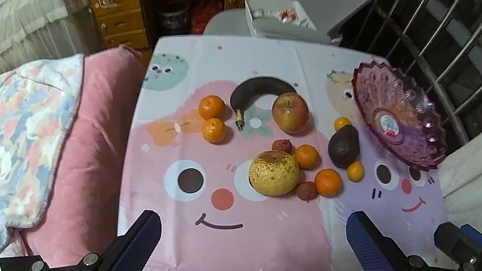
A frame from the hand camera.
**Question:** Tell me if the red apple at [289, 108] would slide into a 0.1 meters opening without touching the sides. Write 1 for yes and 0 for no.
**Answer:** 1

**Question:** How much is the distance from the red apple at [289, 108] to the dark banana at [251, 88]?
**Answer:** About 3.5 inches, straight-line.

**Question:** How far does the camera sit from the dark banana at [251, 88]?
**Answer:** 15.6 inches.

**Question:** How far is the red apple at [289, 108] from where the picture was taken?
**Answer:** 13.8 inches from the camera.

